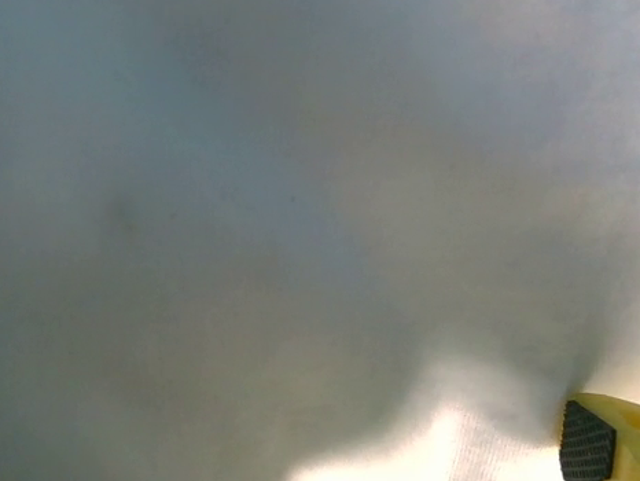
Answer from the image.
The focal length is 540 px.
3D dist point (194, 439) to point (407, 303) (inches): 1.7
distance between point (349, 323) and point (286, 368) (inches): 0.5
point (286, 368) depth (from camera) (inches): 3.6
